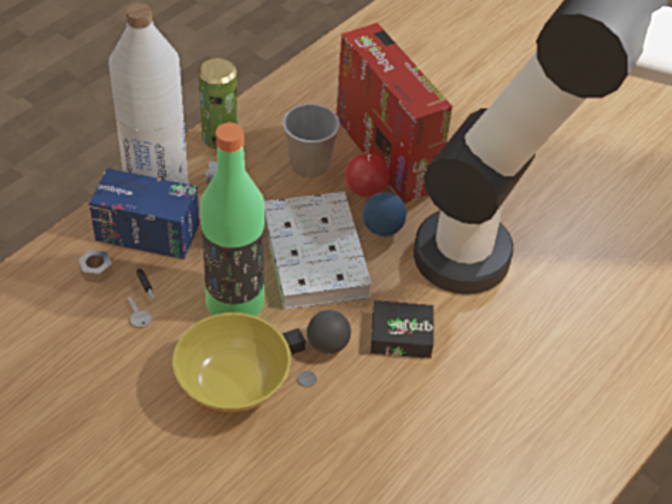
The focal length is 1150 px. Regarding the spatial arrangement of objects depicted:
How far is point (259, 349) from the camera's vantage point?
1437 millimetres

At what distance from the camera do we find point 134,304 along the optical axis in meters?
1.490

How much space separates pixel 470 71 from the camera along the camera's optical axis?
6.022ft

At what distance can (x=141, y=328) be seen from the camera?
146.9 centimetres

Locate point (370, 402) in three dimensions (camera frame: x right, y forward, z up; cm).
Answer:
(4.2, 141.1, -18.6)

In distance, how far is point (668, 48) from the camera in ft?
3.927

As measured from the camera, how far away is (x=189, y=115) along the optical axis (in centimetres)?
287.8

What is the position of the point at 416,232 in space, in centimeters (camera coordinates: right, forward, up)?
(11.0, 156.0, 2.7)

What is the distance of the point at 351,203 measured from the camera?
5.355 ft

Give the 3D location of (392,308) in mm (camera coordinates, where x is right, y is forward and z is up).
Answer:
(73, 1473, -73)

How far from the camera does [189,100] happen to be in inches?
114.82

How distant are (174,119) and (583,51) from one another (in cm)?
56.4

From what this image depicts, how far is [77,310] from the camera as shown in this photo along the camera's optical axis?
58.41 inches
